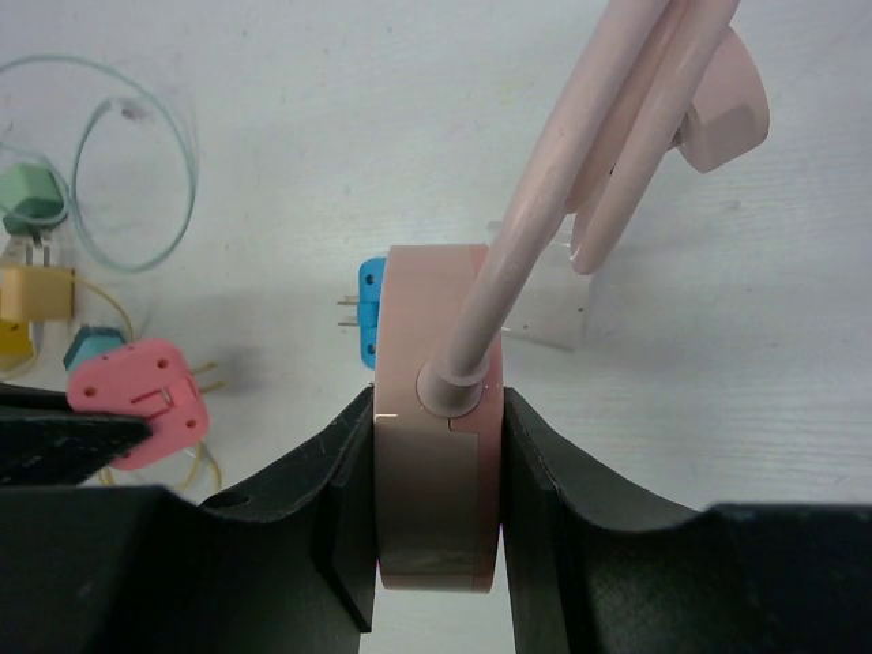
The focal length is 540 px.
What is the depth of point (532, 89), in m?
0.276
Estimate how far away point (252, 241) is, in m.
0.354
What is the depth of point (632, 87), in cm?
7.5
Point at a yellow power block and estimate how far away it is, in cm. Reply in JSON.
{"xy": [37, 293], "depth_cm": 40.4}
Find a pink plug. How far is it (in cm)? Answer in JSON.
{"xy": [143, 380], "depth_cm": 28.3}
